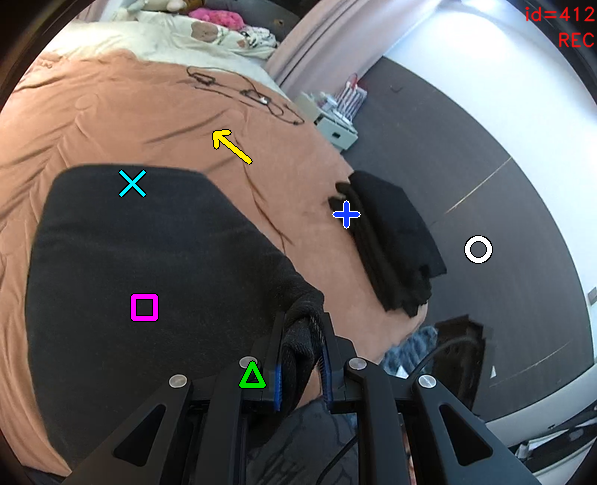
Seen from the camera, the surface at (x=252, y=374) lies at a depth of 73mm.
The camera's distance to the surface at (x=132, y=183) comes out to 206mm.
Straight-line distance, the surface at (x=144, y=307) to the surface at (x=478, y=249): 1352mm.
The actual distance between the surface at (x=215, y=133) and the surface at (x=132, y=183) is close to 257mm.
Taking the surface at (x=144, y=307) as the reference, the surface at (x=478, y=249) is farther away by 804mm.
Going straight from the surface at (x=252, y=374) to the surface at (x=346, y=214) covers 431mm.
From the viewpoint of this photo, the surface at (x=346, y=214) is 468mm away.
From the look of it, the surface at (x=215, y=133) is 400mm from the camera.
